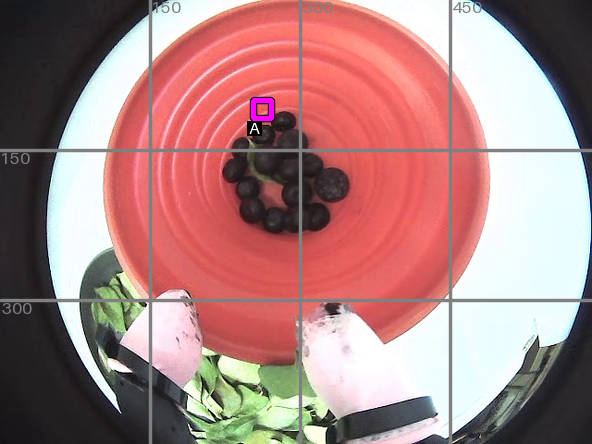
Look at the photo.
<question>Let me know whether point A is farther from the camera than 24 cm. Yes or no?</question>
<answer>no</answer>
